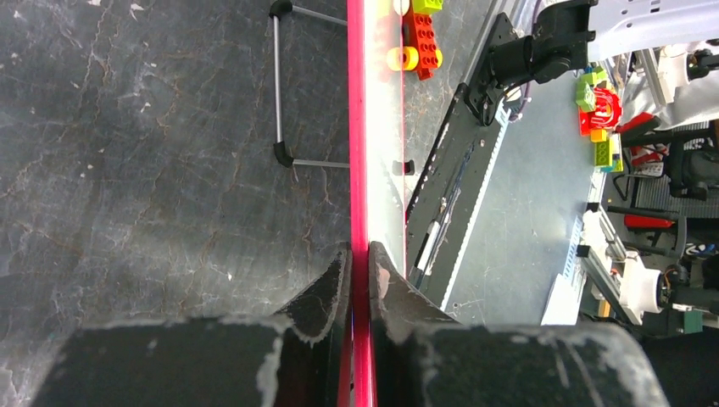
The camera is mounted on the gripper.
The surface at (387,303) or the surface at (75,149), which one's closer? The surface at (387,303), by the look of it.
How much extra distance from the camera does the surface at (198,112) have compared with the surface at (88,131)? Close to 0.048 m.
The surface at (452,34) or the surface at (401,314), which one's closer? I'd say the surface at (401,314).
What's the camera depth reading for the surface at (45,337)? Around 0.238 m.
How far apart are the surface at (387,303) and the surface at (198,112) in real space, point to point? Close to 0.276 m.
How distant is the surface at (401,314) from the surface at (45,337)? They're about 0.276 m apart.
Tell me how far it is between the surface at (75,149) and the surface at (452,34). It comes to 0.476 m.
